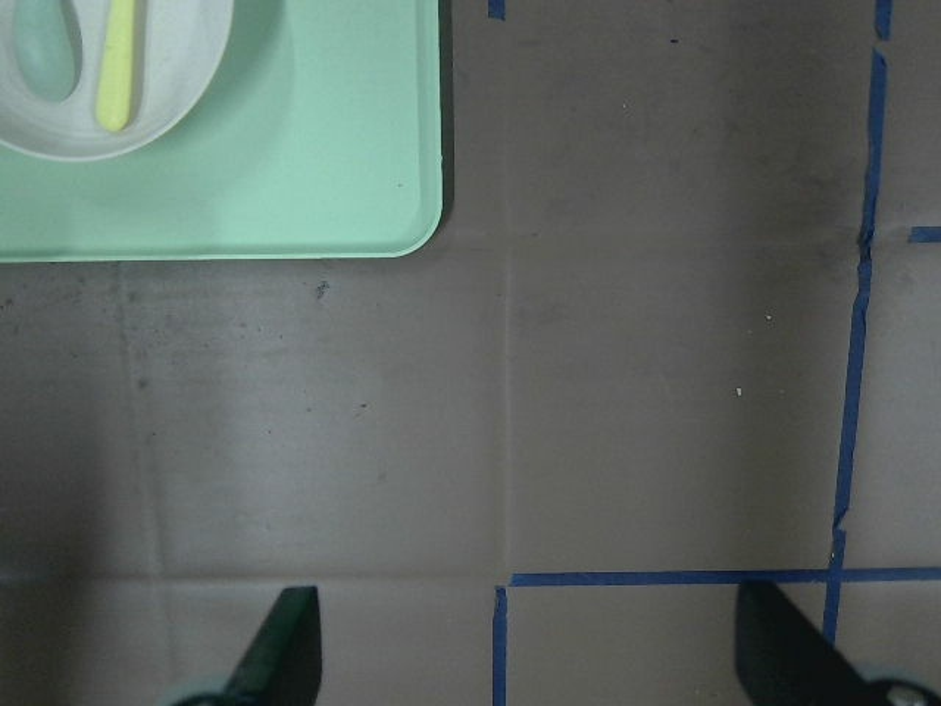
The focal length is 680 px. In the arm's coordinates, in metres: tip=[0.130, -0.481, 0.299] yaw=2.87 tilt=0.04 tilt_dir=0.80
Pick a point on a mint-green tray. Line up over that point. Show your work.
Mint-green tray: at (305, 155)
Going straight down, the gripper lands at: (500, 384)
Error right in the picture ~ -0.123 m
Error up in the picture ~ 0.150 m
Picture right, in the arm's axes = (cos(yaw), sin(yaw)) = (cos(2.87), sin(2.87)) = (-0.963, 0.268)
Picture up, in the arm's axes = (-sin(yaw), cos(yaw)) = (-0.268, -0.963)
Move = error right * picture right + error up * picture up = -0.123 * (-0.963, 0.268) + 0.150 * (-0.268, -0.963) = (0.078, -0.177) m
Target = tip + move = (0.130, -0.481) + (0.078, -0.177) = (0.208, -0.658) m
Length of the move = sqrt(0.078**2 + (-0.177)**2) = 0.193 m
Already lined up (within 0.02 m)? 0.193 >= 0.02, so no
